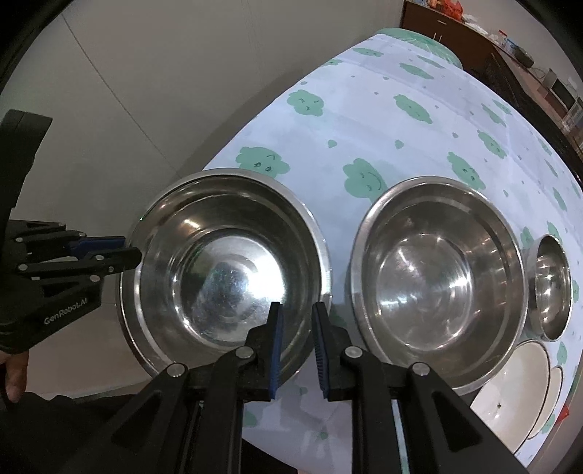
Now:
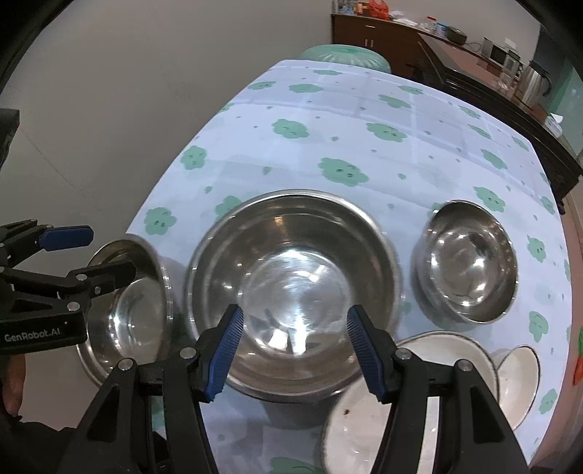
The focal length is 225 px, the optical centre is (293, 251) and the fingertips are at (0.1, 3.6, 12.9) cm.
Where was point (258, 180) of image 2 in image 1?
[390, 152]
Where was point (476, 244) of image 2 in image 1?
[551, 276]
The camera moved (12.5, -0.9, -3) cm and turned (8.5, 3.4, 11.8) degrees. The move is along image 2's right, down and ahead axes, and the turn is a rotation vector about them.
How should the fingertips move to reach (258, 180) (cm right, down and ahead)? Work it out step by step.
In image 1: (390, 152)
Lens distortion: too large to triangulate
Depth: about 28.1 cm
Right of the camera: about -4.6 cm
Down from the camera: about -9.3 cm
Offset = (right, down, depth) - fingertips = (-4.6, -9.3, 28.1) - (0.1, 3.6, 12.9) = (-4.7, -12.9, 15.2) cm
Between the fingers? no
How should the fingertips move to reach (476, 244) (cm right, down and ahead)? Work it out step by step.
In image 1: (551, 276)
Lens distortion: too large to triangulate
Depth: about 17.9 cm
Right of the camera: about 19.3 cm
Down from the camera: about -0.7 cm
Offset = (right, down, depth) - fingertips = (19.3, -0.7, 17.9) - (0.1, 3.6, 12.9) = (19.2, -4.3, 5.0) cm
Between the fingers? no
